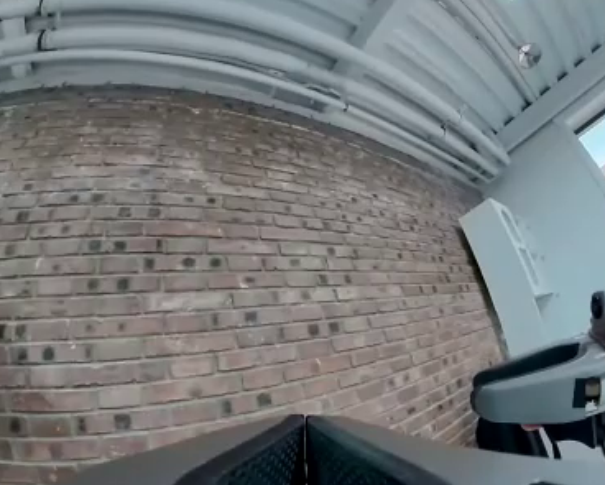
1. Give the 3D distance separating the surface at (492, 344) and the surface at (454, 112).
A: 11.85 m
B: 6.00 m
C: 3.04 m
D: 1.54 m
D
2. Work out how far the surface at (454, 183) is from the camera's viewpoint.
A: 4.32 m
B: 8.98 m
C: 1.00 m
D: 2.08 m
D
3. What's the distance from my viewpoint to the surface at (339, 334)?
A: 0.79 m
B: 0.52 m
A
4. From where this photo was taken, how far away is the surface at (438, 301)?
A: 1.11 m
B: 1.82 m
A
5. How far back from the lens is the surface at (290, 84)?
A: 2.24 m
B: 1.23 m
B
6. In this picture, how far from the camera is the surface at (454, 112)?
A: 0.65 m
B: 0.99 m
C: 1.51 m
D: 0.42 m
C
